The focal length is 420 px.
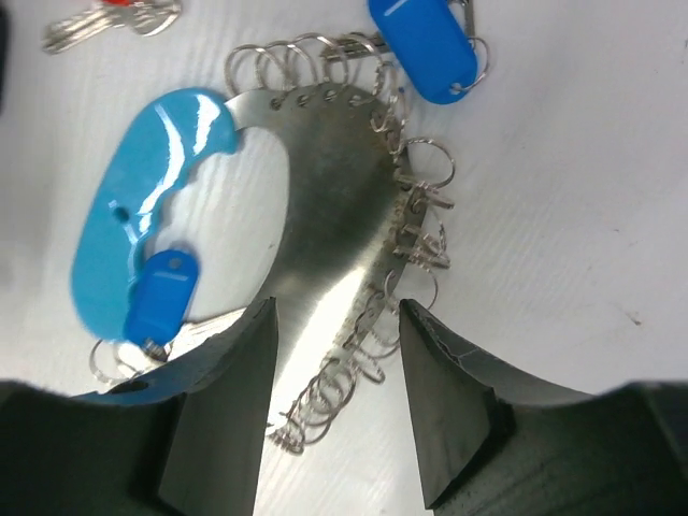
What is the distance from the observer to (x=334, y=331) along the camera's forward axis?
18.7 cm

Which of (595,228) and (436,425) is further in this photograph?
(595,228)

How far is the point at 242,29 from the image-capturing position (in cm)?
14.4

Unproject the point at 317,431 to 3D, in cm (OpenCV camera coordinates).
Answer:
(-1.3, 8.6, 20.8)

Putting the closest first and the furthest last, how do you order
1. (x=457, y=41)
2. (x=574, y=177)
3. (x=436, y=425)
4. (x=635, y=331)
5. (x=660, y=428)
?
(x=660, y=428) → (x=436, y=425) → (x=457, y=41) → (x=574, y=177) → (x=635, y=331)

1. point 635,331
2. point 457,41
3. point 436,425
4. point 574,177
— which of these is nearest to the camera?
point 436,425

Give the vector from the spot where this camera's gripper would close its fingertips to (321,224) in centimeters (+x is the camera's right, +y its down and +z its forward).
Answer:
(-0.7, -3.1, 1.9)

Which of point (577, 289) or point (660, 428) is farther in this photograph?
point (577, 289)

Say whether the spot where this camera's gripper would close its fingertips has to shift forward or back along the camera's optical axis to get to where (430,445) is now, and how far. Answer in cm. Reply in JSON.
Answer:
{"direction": "back", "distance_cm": 5.1}

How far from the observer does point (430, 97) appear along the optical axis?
5.69 inches

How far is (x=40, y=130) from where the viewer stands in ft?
0.525

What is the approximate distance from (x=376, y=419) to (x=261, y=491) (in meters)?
0.081

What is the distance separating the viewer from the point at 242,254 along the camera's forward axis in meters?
0.175

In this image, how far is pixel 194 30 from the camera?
0.476 ft

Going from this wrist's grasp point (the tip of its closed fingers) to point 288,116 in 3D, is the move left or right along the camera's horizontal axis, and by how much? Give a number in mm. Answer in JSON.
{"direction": "left", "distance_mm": 18}

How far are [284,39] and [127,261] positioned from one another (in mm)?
105

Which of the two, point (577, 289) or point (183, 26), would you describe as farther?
point (577, 289)

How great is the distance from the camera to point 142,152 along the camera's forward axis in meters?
0.155

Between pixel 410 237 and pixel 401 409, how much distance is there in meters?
0.087

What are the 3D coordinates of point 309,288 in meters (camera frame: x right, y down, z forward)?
(-0.015, 0.012, 0.179)

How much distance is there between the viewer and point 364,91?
150 mm

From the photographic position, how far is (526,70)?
0.476 ft

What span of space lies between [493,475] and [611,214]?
13.8 cm

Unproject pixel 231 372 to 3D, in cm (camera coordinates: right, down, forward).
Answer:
(-2.3, 2.3, 8.6)

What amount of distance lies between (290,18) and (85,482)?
0.145 m

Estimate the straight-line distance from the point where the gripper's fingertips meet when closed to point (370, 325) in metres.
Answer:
0.039

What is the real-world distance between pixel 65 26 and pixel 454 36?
0.444 feet
